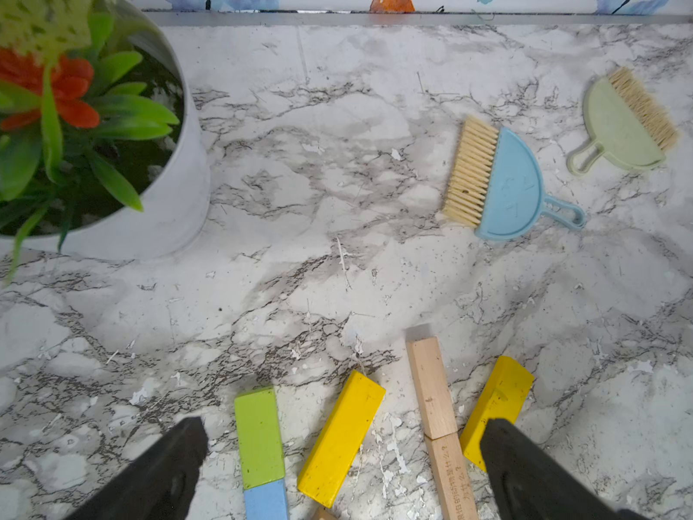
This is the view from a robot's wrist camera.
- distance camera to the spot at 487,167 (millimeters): 308
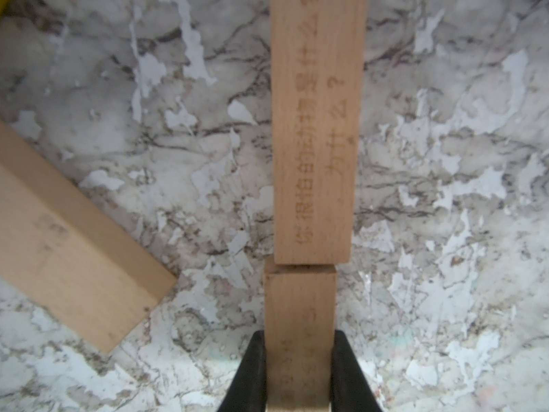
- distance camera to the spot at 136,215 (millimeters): 88
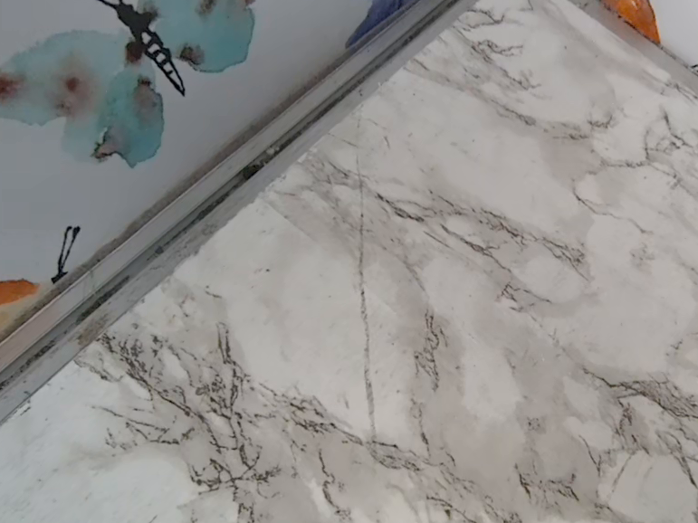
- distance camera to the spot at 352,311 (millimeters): 340
